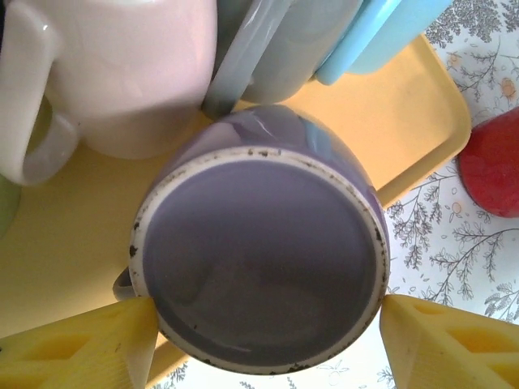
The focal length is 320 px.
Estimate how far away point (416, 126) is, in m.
0.245
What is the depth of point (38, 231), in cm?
15.5
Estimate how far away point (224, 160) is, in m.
0.078
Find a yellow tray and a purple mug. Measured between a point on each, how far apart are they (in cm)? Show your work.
Yellow tray: at (402, 117), depth ≈ 24.3 cm
Purple mug: at (260, 249), depth ≈ 8.9 cm
Gap across the image ≈ 13.2 cm
Depth gap = 24.3 - 8.9 = 15.4 cm
Total distance = √(gap across the image² + depth gap²) = √(13.2² + 15.4²) = 20.3 cm
